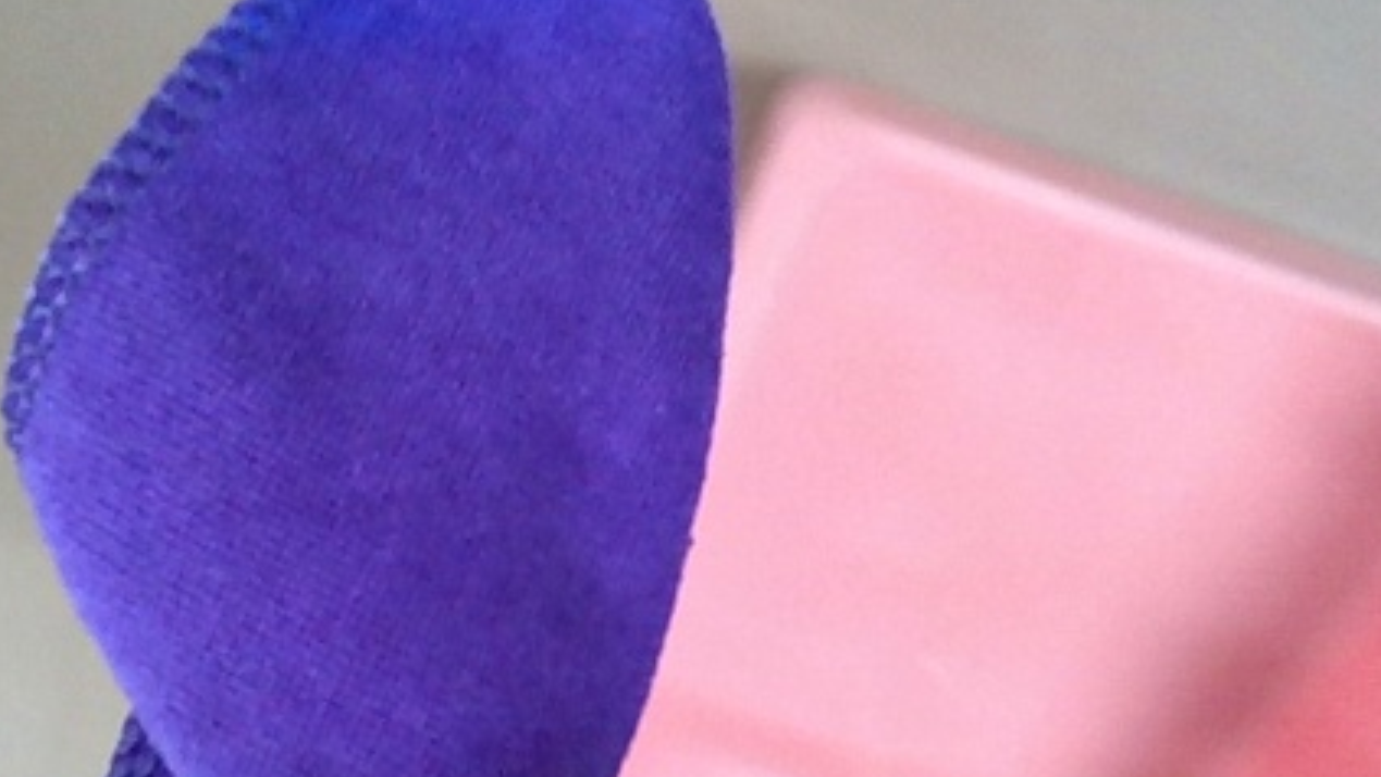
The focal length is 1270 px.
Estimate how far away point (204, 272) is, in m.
0.13
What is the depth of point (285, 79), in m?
0.13
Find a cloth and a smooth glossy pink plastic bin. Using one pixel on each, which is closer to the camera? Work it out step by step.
Cloth: at (370, 354), depth ≈ 13.4 cm
Smooth glossy pink plastic bin: at (1101, 768), depth ≈ 42.0 cm
Comparison: 13.4 < 42.0
Closer: cloth
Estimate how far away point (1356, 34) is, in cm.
30.1
